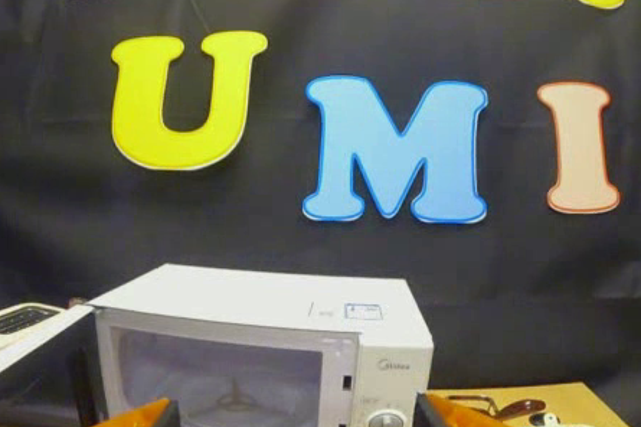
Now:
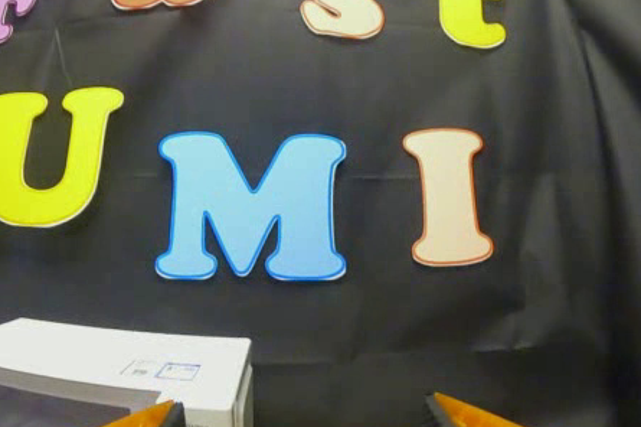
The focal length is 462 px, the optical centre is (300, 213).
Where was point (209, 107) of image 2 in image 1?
[353, 52]
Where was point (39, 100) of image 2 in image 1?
[174, 43]
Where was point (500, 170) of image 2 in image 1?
[624, 125]
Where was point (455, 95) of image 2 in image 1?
[583, 51]
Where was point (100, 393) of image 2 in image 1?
[289, 337]
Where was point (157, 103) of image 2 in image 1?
[299, 48]
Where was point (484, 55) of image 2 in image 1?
[607, 15]
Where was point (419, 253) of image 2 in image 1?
[554, 199]
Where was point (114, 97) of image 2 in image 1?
[257, 40]
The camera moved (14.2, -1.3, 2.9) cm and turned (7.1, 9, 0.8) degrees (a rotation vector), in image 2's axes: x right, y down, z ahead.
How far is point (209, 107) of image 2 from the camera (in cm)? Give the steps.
Same point in image 1: (353, 52)
Lens distortion: too large to triangulate
Depth ≈ 86.4 cm
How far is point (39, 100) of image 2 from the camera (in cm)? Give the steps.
Same point in image 1: (174, 43)
Lens distortion: too large to triangulate
Depth ≈ 83.0 cm
